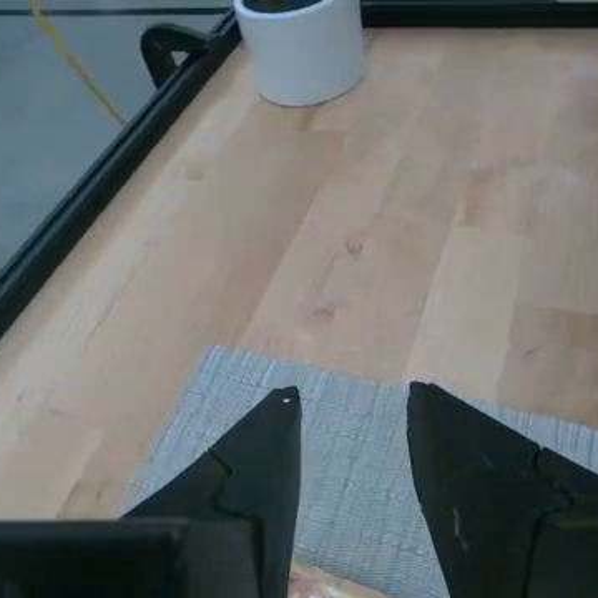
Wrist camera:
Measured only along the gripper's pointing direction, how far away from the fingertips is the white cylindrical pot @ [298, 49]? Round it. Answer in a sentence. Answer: The approach-axis offset between the TCP and the white cylindrical pot @ [298, 49] is 34 centimetres.
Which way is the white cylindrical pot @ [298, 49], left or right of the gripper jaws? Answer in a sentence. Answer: The lateral correction needed for the white cylindrical pot @ [298, 49] is to the left.
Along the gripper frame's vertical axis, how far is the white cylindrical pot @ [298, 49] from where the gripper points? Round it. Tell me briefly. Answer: Move 10 centimetres up.
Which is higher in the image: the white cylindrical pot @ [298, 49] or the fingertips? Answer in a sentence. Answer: The white cylindrical pot @ [298, 49] is higher in the image.
